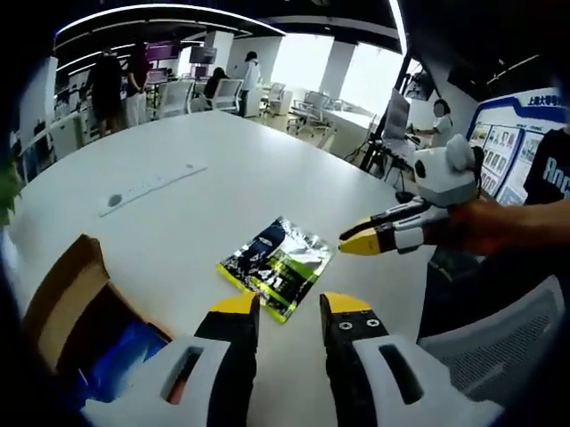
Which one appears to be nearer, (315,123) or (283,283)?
(283,283)

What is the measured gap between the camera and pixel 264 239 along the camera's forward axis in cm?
30.5

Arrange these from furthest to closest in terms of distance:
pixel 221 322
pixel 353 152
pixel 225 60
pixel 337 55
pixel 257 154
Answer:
1. pixel 225 60
2. pixel 337 55
3. pixel 353 152
4. pixel 257 154
5. pixel 221 322

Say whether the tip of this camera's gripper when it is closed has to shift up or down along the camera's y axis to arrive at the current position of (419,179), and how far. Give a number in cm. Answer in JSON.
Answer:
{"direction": "up", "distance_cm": 9.0}

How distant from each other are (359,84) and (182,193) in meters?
4.892

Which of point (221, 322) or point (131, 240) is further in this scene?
point (131, 240)

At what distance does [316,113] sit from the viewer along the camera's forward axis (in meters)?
3.581

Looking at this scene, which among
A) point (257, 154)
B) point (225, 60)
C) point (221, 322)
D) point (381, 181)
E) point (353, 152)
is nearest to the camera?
point (221, 322)

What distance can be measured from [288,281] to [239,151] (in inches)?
16.97

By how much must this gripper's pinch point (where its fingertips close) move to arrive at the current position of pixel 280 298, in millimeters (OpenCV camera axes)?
(-13, 64, 107)

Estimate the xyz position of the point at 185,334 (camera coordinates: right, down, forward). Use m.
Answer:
(-0.125, 0.144, 0.161)

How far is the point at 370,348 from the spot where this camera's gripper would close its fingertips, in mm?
78

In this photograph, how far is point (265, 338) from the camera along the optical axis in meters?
0.187

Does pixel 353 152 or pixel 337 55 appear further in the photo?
pixel 337 55

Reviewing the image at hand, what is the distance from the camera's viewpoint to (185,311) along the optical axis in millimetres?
183

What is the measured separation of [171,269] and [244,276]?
0.109 m

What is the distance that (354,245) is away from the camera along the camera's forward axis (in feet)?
0.642

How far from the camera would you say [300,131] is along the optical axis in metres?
3.777

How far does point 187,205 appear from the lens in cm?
32.1

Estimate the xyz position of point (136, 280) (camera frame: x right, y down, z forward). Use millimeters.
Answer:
(-218, 96, 184)

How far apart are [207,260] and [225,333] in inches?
8.17

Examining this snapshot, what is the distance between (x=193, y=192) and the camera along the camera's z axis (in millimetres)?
352

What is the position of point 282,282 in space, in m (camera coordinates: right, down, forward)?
(-0.013, 0.098, 0.251)

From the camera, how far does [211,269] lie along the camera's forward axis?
240mm

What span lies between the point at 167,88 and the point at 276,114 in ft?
9.469

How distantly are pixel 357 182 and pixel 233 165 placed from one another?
0.371 metres

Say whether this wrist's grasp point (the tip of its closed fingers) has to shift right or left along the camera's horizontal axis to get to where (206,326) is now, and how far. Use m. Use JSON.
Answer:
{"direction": "left", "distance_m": 0.036}
